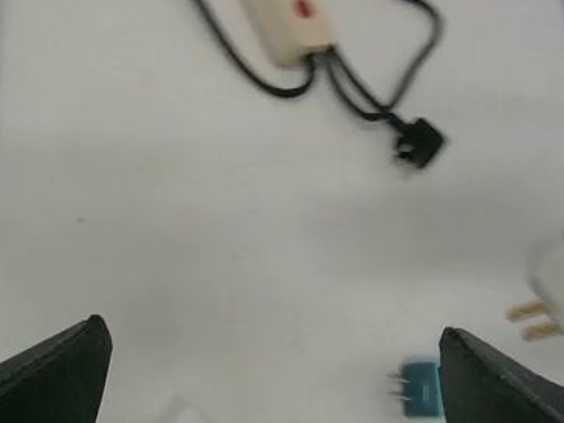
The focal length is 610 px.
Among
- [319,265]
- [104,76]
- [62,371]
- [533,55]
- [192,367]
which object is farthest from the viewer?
[533,55]

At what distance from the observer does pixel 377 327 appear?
46.1cm

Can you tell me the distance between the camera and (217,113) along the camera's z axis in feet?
1.462

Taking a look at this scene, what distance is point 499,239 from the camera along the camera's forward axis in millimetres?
565

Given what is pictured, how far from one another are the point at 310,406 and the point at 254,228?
0.131 metres

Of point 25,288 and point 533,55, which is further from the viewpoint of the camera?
point 533,55

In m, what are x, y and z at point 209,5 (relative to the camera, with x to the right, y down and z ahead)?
(-0.054, -0.154, 0.471)

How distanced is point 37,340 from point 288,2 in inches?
11.76

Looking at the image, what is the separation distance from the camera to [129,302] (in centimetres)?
37.1

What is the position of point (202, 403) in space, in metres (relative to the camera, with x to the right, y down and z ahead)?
(-0.050, 0.121, 0.375)

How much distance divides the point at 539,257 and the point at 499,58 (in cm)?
48.1

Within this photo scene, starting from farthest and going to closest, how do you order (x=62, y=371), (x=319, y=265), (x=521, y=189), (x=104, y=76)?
(x=521, y=189)
(x=319, y=265)
(x=104, y=76)
(x=62, y=371)

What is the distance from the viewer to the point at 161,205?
40.2 cm

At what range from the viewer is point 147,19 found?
439mm

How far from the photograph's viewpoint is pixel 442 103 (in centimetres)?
57.8

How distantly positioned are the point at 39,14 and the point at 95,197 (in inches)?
4.86

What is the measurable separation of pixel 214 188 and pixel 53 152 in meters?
0.107

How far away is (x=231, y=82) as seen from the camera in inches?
18.09

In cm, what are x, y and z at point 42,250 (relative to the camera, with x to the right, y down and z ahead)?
(-14.0, 2.3, 35.6)

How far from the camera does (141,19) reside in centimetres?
43.7

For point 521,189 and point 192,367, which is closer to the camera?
point 192,367

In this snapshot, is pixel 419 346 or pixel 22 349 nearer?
pixel 22 349

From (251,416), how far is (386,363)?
12.2 cm
